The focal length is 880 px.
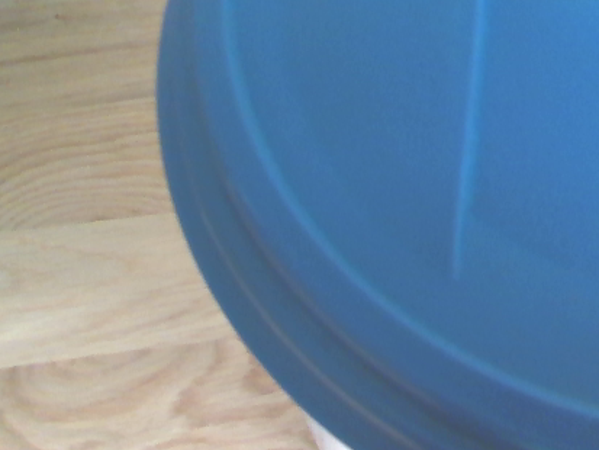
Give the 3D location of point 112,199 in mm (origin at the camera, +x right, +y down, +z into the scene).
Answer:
(-72, -10, 345)

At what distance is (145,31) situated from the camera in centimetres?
37.7

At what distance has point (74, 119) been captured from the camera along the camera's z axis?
0.360 meters

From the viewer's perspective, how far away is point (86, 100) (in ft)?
1.190

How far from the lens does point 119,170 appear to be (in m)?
0.350

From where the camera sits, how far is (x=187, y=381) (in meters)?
0.316

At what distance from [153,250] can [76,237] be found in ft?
0.096

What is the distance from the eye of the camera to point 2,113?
0.361m

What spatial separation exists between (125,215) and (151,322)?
0.045m

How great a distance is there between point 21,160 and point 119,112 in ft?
0.137

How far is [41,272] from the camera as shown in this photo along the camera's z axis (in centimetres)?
33.4

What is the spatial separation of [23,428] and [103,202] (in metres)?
0.086

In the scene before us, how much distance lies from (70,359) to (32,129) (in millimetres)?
96

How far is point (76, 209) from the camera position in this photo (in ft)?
1.127

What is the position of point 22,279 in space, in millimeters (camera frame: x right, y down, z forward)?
(-101, 19, 333)

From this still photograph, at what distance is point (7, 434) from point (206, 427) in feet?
0.217

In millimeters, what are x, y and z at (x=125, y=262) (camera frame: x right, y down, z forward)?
(-64, 13, 335)

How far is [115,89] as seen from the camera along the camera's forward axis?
1.197 ft
